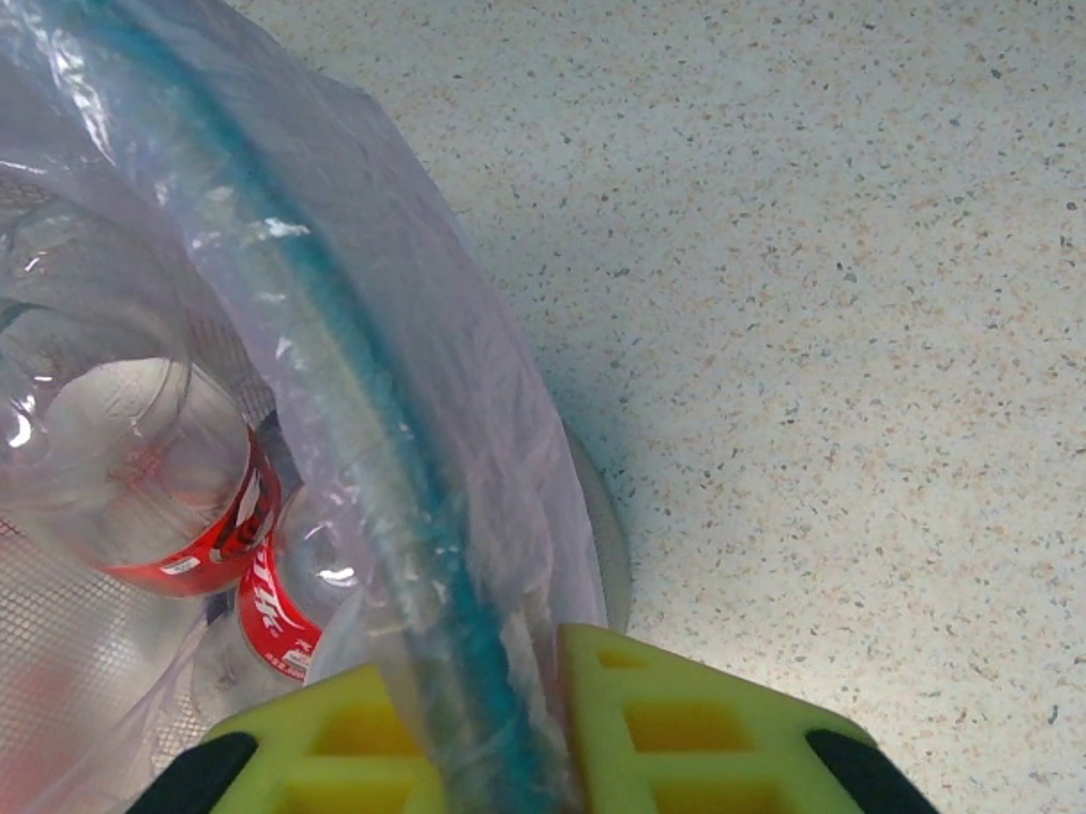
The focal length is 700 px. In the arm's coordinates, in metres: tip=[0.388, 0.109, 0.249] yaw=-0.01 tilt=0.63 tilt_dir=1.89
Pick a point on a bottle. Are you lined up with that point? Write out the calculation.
Bottle: pixel (86, 432)
Going straight down, the gripper lands at: (644, 541)
Error right in the picture: about -0.154 m
Error up in the picture: about 0.041 m
Picture right, in the arm's axes = (cos(yaw), sin(yaw)) = (cos(-0.01), sin(-0.01)) = (1.000, -0.010)
Picture up, in the arm's axes = (-sin(yaw), cos(yaw)) = (0.010, 1.000)
Move = error right * picture right + error up * picture up = -0.154 * (1.000, -0.010) + 0.041 * (0.010, 1.000) = (-0.154, 0.043) m
Target = tip + move = (0.388, 0.109) + (-0.154, 0.043) = (0.234, 0.152) m
Length of the move = sqrt((-0.154)^2 + 0.043^2) = 0.160 m
Lined up (within 0.02 m)? 0.160 >= 0.02, so no
